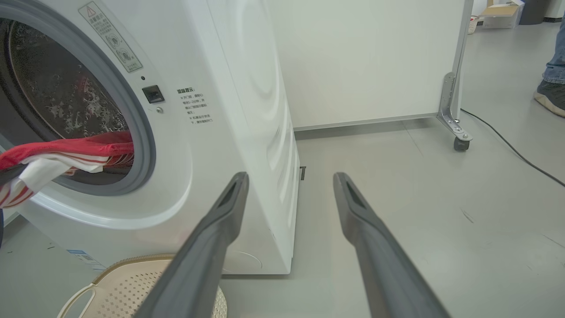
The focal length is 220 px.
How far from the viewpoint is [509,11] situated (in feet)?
6.711

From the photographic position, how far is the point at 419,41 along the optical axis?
68.9 cm

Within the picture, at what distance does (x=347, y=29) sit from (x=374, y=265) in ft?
2.710

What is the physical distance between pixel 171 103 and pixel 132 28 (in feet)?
0.272

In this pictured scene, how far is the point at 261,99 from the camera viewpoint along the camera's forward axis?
406 millimetres

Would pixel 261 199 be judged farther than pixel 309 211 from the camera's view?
No

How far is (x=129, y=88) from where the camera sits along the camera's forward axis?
0.888 ft

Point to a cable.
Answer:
(510, 145)

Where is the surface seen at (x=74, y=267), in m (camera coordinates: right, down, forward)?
(-0.644, 0.297, 0.655)

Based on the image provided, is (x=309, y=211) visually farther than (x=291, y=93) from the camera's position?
No

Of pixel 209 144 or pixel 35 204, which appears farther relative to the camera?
pixel 35 204

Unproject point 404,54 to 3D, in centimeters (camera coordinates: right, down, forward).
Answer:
(42.4, -40.2, 71.9)

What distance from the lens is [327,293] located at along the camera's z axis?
1.534 ft

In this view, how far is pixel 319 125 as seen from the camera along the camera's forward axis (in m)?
0.913

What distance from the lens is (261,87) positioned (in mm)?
419

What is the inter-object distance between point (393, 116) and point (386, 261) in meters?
0.923

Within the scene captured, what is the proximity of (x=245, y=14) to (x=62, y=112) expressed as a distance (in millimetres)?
387

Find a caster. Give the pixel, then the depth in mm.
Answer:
(461, 145), 706 mm

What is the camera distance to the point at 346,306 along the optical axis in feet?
1.436
